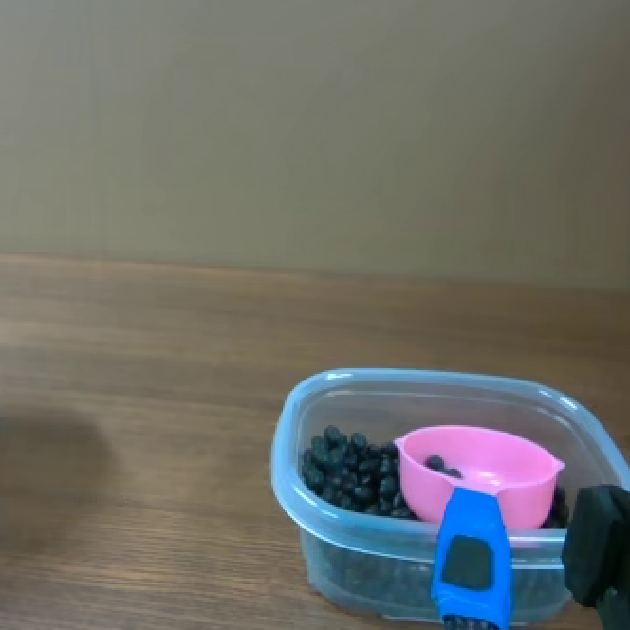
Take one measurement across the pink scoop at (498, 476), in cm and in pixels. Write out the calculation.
Physical size ~ 6.8 cm
Edge pixels: (401, 471), (555, 479)
Size in pixels = sqrt((555 - 401)**2 + (479 - 471)**2) = 154 px
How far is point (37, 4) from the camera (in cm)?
55.2
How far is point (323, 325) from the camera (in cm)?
53.8
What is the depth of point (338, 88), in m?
0.567
